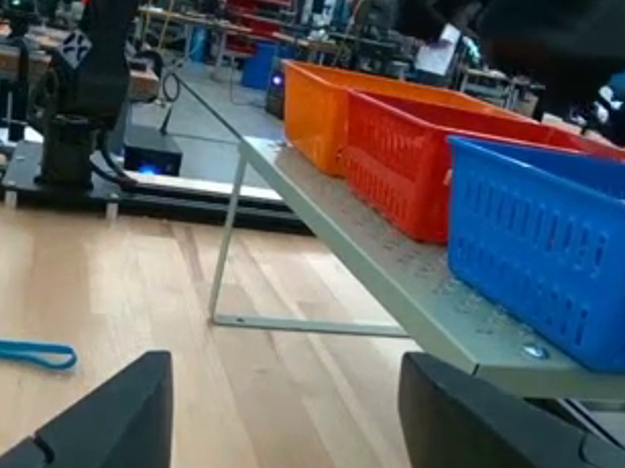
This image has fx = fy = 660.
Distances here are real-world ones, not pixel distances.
Operator: Distance of point (512,450) relative to point (495,3)?
Robot: About 25.2 cm.
Operator: Distance of point (53,428) relative to point (461,220)?
Robot: About 23.4 cm.
Operator: Distance of point (88,322) relative to point (571,220)?
Robot: About 37.2 cm.
Operator: Point (512,450) or point (564,7), which one's closer?
Robot: Point (512,450).
Operator: Which is further into the scene, point (571,220) or point (53,428)?
Robot: Point (571,220).
